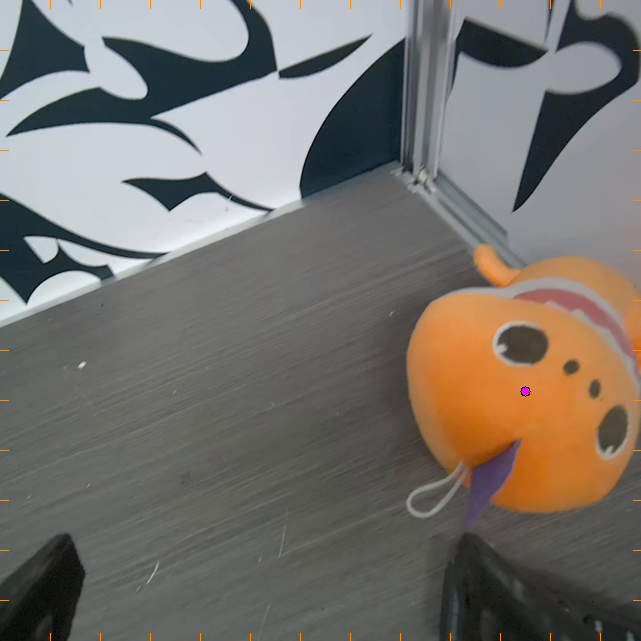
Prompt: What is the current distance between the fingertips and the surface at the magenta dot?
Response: 5.7 inches

